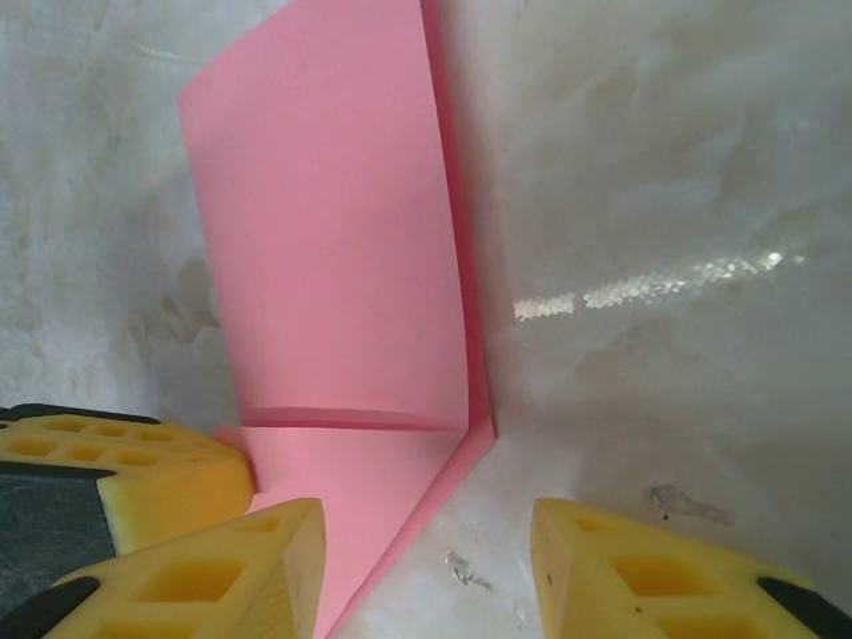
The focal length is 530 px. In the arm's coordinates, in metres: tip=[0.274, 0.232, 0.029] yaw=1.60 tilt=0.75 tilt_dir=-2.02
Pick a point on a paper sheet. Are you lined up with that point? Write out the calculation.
Paper sheet: at (334, 240)
Going straight down, the gripper lands at: (498, 480)
Gap right in the image ≈ -0.046 m
Gap up in the image ≈ 0.050 m
Image right, in the arm's axes = (cos(yaw), sin(yaw)) = (cos(1.60), sin(1.60)) = (-0.029, 1.000)
Image up, in the arm's axes = (-sin(yaw), cos(yaw)) = (-1.000, -0.029)
Move = gap right × image right + gap up × image up = -0.046 × (-0.029, 1.000) + 0.050 × (-1.000, -0.029) = (-0.049, -0.047) m
New position = tip + move = (0.274, 0.232) + (-0.049, -0.047) = (0.225, 0.185) m
Length of the move = √((-0.049)² + (-0.047)²) = 0.068 m
Lined up (within 0.02 m)? 0.068 ≥ 0.02, so no
